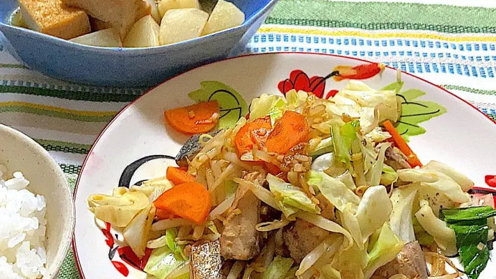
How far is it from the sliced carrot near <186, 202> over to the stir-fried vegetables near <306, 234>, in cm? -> 6.4 centimetres
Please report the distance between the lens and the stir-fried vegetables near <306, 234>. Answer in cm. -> 50.8 centimetres
